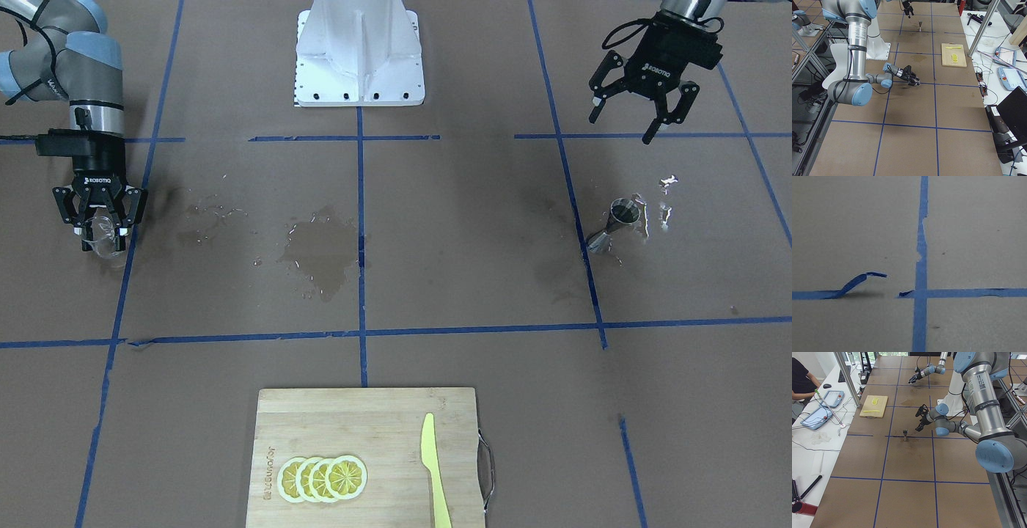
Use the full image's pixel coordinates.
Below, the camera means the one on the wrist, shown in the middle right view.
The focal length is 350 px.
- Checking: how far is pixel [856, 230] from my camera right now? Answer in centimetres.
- Estimated at 38.0 centimetres.
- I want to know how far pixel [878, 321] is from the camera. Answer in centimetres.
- Roughly 26.9 centimetres from the viewpoint.
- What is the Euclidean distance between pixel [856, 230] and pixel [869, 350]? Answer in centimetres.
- Roughly 16.5 centimetres.
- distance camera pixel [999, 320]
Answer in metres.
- Approximately 0.264 metres.
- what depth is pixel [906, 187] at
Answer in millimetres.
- Roughly 468 millimetres.
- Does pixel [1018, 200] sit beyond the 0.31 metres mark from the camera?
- Yes.
